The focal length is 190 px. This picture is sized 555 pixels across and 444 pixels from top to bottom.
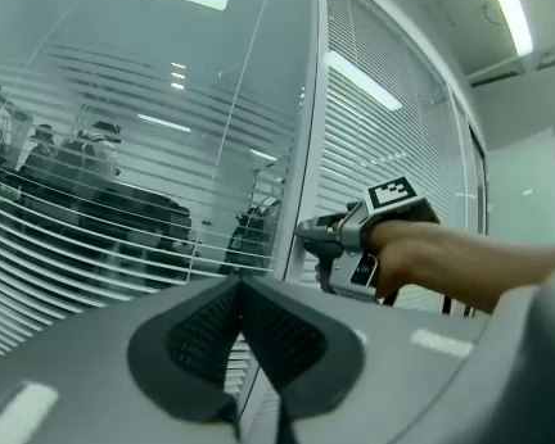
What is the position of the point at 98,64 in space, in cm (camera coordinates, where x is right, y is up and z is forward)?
(-29.2, 25.3, 16.8)

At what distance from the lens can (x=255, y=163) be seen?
1.071ft

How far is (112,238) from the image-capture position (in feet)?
0.742

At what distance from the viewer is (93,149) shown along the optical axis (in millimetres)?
195

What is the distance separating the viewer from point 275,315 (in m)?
0.084

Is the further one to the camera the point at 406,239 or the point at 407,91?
the point at 407,91

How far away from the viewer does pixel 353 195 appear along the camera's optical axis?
0.450 m

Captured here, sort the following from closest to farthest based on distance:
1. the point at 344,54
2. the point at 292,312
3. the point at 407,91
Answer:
1. the point at 292,312
2. the point at 344,54
3. the point at 407,91

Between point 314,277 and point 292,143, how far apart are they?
0.272m

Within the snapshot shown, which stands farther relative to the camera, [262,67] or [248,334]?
[262,67]

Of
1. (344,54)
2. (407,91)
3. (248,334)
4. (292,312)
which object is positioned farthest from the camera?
(407,91)

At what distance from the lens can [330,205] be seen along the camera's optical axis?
16.39 inches

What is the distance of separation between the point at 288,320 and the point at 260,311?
0.022 metres

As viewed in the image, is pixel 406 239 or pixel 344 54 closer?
pixel 406 239

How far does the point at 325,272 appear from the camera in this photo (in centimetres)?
27.8

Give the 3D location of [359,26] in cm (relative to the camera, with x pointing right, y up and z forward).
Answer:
(34.0, 68.8, 48.0)

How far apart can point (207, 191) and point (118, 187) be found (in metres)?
0.138

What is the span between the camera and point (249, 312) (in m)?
0.104

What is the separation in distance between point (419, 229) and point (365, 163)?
33.5 cm

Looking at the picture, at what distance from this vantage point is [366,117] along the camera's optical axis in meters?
0.470

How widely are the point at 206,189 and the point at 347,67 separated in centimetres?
52.0

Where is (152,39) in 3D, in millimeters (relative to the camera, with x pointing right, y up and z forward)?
(-217, 325, 204)

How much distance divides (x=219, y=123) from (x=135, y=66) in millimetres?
185
